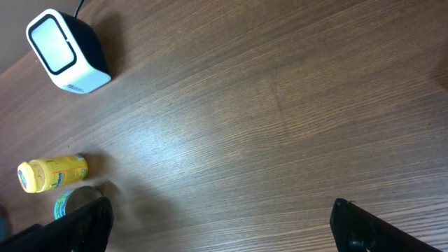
### Right or left: which way to slide the gripper toward the yellow bottle at pixel (47, 173)?
(1) right (2) left
2

### Along the gripper's forward direction, how far do the fingertips have left to the yellow bottle at pixel (47, 173)?
(1) 24.0 centimetres (2) 39.9 centimetres (3) 66.3 centimetres (4) 14.5 centimetres
1

